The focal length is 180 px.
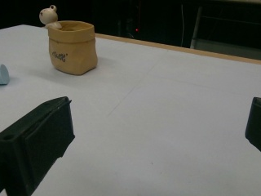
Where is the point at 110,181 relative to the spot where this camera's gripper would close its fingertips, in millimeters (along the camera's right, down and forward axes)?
(-35, 66, 44)

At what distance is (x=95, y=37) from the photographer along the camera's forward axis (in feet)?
1.694

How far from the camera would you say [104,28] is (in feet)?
4.797

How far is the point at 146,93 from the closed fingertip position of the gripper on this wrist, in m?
0.160

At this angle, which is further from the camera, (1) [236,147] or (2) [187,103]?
(2) [187,103]

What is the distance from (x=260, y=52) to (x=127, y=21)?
4.150ft

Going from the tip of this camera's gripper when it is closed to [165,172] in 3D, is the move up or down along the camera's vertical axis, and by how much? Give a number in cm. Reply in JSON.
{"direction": "down", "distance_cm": 6.2}

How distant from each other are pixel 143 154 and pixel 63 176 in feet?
0.246

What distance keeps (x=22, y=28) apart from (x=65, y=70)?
15.11 inches

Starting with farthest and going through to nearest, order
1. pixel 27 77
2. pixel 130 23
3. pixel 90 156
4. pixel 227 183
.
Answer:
pixel 130 23 > pixel 27 77 > pixel 90 156 > pixel 227 183

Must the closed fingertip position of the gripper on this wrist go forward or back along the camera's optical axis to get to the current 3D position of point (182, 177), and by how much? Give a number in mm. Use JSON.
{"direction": "forward", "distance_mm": 45}

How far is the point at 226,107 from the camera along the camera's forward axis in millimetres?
241

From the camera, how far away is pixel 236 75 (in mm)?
322

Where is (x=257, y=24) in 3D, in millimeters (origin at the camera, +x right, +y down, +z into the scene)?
(998, -575, 1311)

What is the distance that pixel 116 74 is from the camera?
326 mm

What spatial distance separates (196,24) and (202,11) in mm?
105

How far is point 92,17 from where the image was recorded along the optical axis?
135.8 centimetres

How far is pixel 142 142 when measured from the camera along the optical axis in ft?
0.628

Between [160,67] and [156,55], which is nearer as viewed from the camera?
[160,67]

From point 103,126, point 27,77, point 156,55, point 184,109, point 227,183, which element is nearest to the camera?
point 227,183

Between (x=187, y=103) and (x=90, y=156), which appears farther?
(x=187, y=103)

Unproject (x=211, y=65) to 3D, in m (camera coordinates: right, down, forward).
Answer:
(0.171, -0.070, 0.361)

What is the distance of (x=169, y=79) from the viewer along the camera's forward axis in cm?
30.8

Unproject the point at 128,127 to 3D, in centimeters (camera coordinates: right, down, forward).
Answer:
(-0.2, 3.4, 21.1)

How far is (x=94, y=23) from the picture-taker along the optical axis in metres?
1.384

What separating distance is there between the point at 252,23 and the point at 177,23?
601mm

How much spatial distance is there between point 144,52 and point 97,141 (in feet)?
0.923
